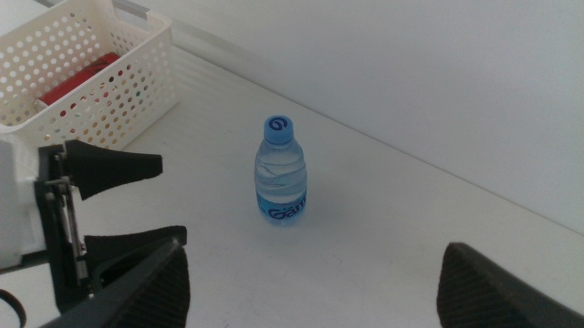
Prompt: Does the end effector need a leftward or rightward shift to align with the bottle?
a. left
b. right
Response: a.

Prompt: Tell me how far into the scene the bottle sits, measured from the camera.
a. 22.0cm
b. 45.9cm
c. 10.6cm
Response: b.

